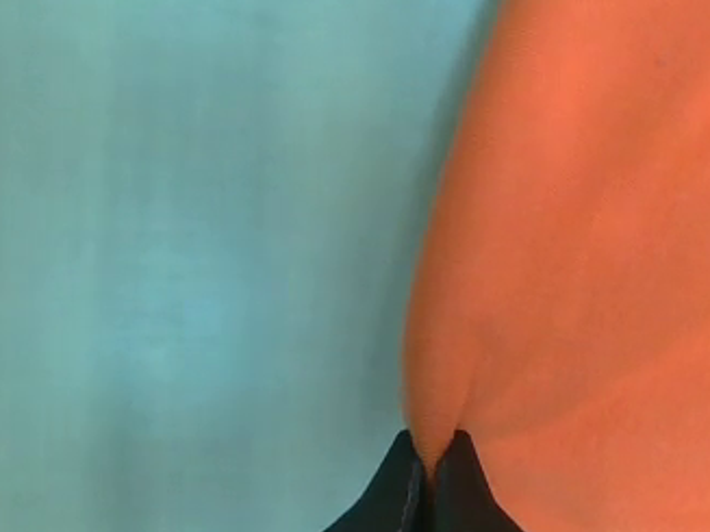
[INFO] point-to-point distance the surface at x=127, y=441–the surface at x=474, y=116: 9.7 centimeters.
[INFO] range the surface at x=572, y=459 to the surface at x=648, y=296: 3.6 centimeters.
[INFO] distance from the surface at x=328, y=174 to the surface at x=100, y=409: 6.8 centimeters.
[INFO] larger camera distance the surface at x=648, y=296 or the surface at x=127, y=441: The surface at x=127, y=441.
[INFO] measured depth of the surface at x=474, y=116: 16.1 centimeters.
[INFO] sensor-to-surface at x=100, y=409 distance: 18.3 centimeters.
